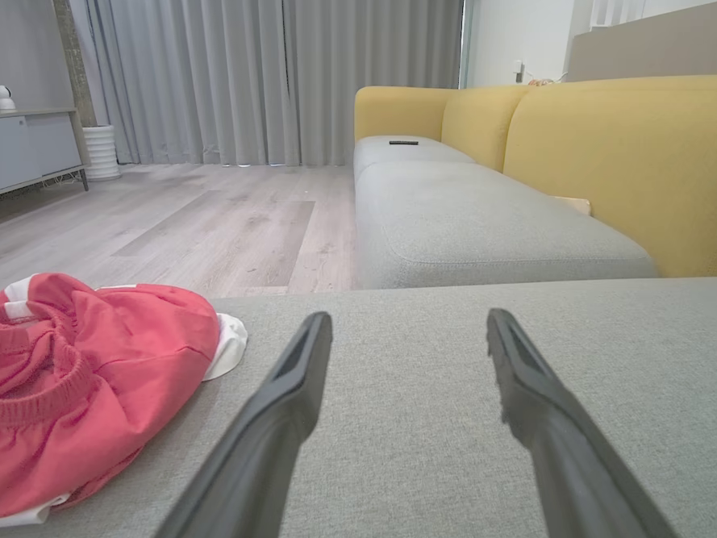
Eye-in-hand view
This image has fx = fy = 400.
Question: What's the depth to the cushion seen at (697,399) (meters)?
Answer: Approximately 0.275 meters.

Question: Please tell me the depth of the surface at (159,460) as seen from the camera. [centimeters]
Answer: The camera is 26.4 centimeters from the surface at (159,460).

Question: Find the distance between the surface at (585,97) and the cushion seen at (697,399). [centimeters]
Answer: Looks like 111.5 centimeters.

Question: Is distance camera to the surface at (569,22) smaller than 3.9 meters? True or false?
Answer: true

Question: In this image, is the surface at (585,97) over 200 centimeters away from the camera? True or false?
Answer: false

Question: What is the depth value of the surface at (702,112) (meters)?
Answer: Close to 0.682 meters.

